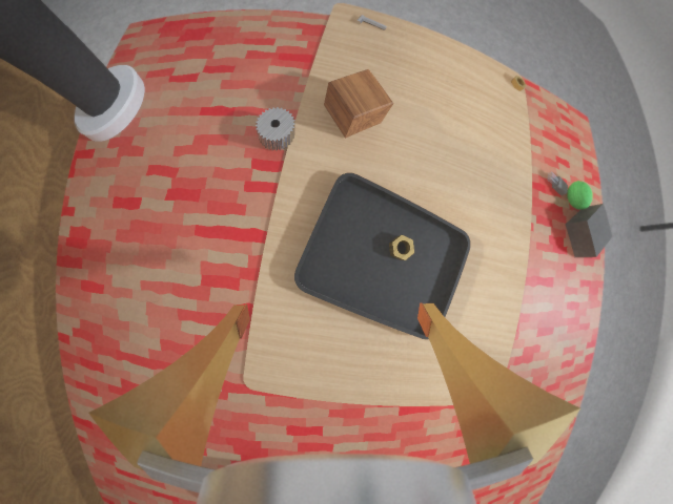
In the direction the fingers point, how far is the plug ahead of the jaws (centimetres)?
15.8 cm.
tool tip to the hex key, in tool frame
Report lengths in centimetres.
4.5 cm right, 25.4 cm up, 20.2 cm forward.
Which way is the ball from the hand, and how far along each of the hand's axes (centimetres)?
32.1 cm right, 6.3 cm up, 13.9 cm forward.
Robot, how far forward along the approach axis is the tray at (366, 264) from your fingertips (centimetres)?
9.4 cm.
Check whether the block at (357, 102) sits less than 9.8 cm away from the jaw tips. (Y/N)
N.
